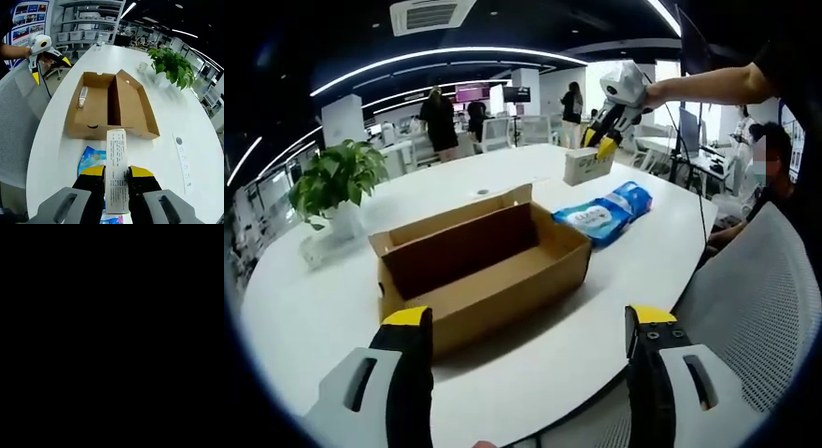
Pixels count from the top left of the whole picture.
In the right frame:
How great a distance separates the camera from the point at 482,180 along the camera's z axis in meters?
0.745

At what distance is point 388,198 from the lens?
2.211 ft

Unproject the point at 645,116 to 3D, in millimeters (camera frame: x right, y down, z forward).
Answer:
(2952, -2714, 3937)

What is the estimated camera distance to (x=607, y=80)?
0.851ft

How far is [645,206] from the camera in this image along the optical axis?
470mm

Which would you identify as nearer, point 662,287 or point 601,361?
point 601,361

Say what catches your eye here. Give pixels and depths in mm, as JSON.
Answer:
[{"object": "shoe box", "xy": [481, 271], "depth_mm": 338}, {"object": "white table", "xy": [533, 359], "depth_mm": 205}]

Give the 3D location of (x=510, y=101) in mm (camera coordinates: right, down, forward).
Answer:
(-397, -2378, 3381)

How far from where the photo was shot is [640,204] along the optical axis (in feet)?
1.502

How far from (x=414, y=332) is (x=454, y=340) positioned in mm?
151

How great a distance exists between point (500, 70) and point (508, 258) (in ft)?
23.652

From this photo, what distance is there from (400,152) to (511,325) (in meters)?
3.393

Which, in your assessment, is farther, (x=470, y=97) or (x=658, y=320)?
(x=470, y=97)

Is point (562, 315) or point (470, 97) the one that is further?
point (470, 97)

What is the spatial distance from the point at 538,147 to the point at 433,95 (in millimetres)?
2100

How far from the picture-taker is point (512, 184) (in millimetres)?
679

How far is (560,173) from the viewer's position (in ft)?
2.507

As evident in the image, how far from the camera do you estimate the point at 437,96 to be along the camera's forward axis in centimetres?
214.1
